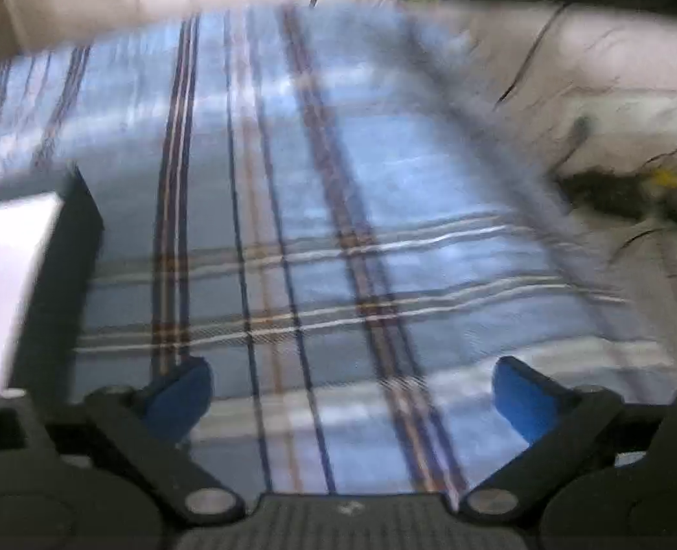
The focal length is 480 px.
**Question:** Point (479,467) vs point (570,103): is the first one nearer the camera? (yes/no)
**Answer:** yes

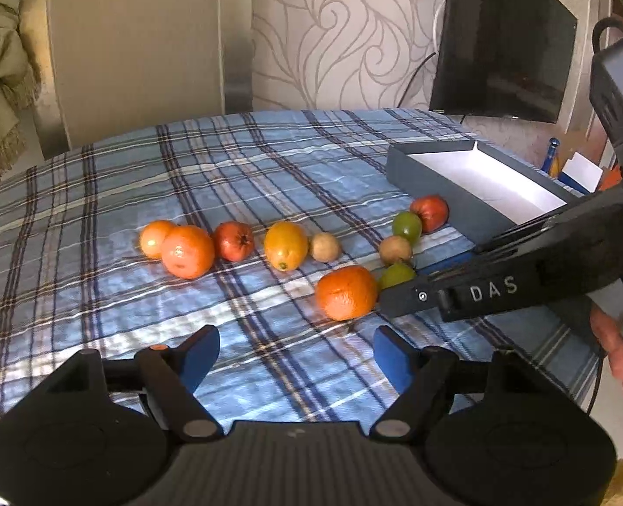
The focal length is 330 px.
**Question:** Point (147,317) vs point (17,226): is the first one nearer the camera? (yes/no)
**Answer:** yes

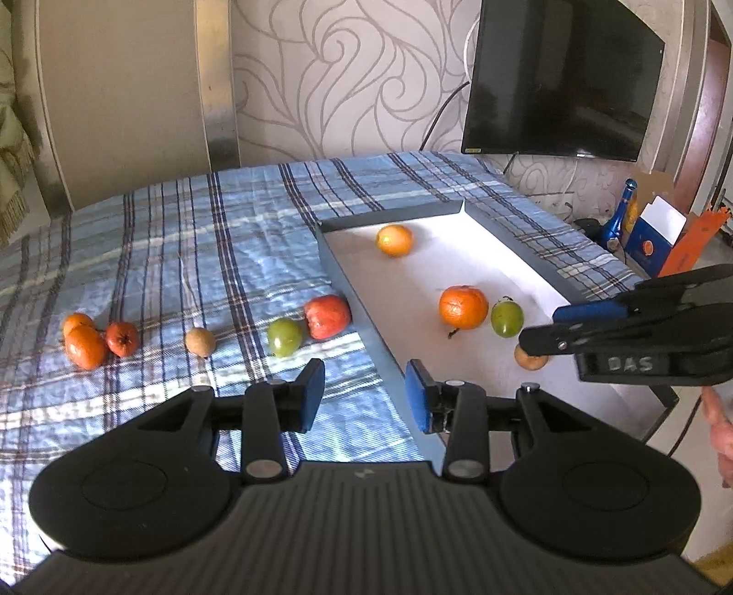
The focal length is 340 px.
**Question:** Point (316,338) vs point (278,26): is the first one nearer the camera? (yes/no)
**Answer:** yes

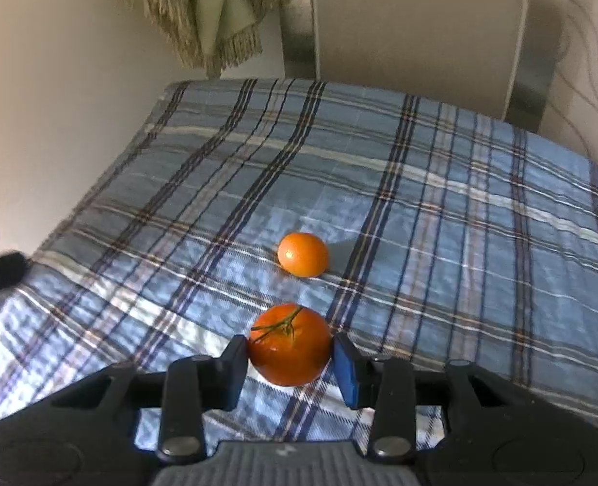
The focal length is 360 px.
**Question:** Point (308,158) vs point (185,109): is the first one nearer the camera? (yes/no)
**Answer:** yes

